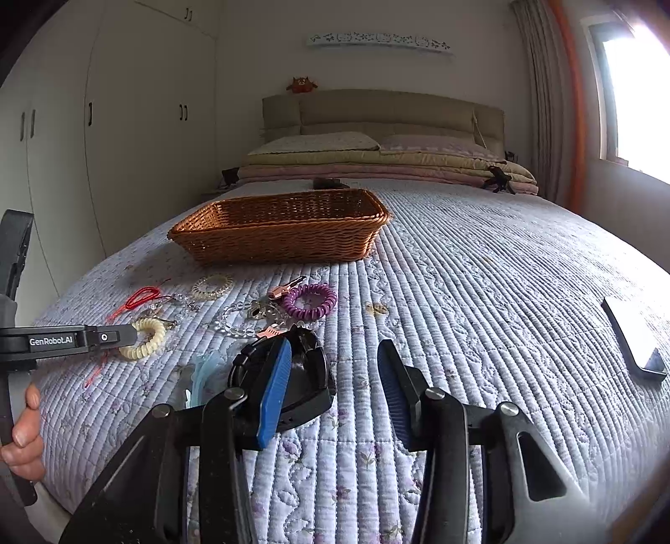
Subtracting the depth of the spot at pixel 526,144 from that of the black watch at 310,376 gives -1.44 m.
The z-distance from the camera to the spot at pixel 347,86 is 1.57 m.
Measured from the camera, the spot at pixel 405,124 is 1.56 m away.
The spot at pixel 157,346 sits 0.19 m from the camera.
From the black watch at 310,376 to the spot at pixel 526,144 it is 2.59 m.
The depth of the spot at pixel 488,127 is 1.49 m.
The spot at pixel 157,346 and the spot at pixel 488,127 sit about 2.27 m from each other.
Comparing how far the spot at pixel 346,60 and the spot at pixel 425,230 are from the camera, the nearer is the spot at pixel 425,230.
